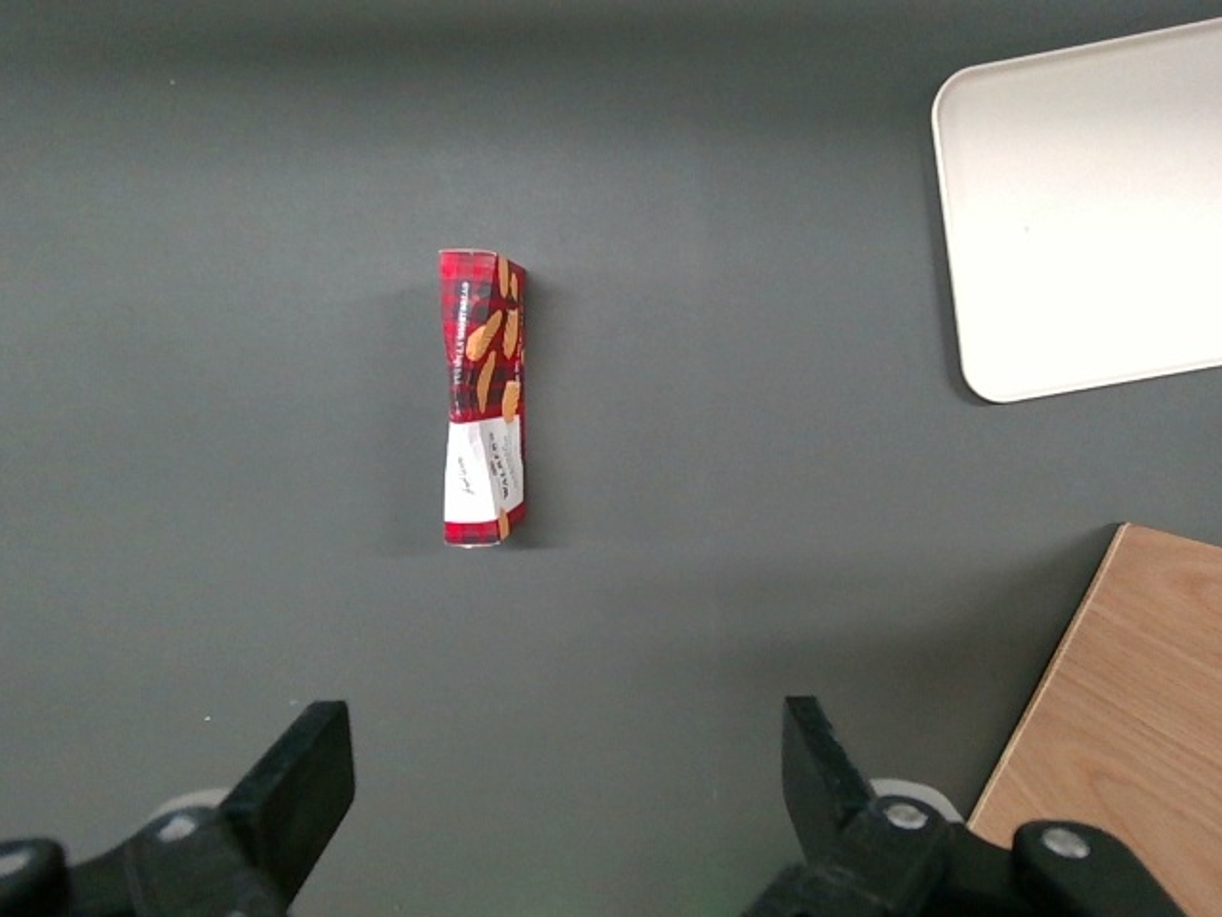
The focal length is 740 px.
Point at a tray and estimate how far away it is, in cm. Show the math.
Position in the image: (1089, 211)
Edges: (1072, 49), (1114, 385)
Span in pixels = √((1114 - 1072)² + (385 - 49)²) = 339 px
Physical span ≈ 26.8 cm
Depth = focal length × physical span / span in pixels = 740 × 26.8 / 339 = 58.5 cm
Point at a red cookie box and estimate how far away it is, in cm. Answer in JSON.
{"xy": [482, 398], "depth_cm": 54.6}
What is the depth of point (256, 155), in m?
0.61
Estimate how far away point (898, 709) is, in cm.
65.2
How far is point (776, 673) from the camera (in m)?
0.65
